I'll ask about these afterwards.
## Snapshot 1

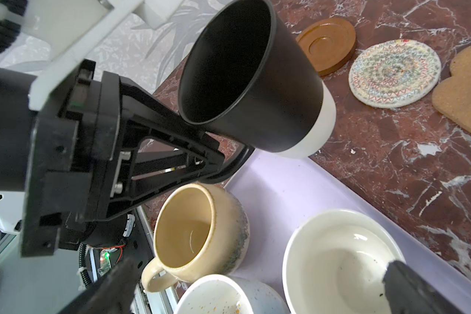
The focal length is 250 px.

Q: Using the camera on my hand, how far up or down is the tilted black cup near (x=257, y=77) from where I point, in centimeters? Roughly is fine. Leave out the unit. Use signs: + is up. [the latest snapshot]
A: 5
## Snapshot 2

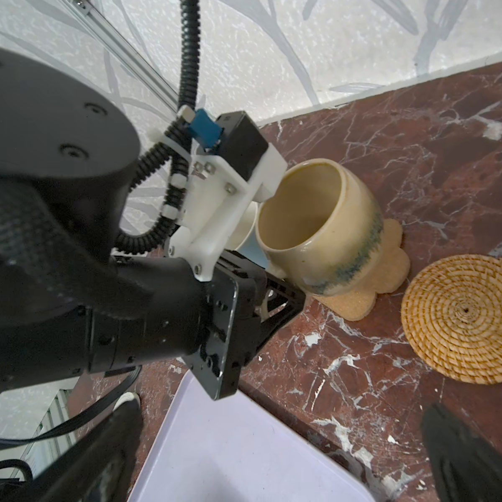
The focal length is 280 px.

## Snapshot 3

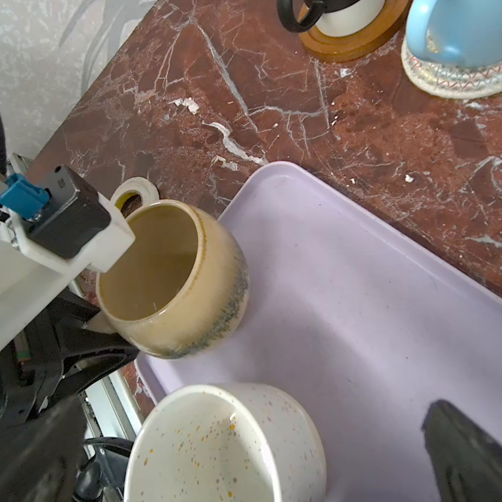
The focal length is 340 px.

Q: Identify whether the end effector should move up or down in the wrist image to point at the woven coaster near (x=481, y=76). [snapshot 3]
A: up
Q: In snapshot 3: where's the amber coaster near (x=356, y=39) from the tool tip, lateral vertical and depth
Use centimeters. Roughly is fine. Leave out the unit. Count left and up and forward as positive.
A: (-10, 8, 30)
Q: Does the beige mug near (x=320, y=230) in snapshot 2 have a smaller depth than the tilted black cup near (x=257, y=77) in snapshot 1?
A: Nope.
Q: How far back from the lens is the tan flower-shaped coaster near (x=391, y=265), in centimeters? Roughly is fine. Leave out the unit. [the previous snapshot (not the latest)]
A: 30
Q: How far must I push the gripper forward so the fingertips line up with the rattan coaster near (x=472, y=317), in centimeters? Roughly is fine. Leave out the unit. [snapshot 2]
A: 13
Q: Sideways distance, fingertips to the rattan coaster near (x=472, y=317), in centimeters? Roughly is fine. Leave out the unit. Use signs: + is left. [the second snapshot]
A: -17
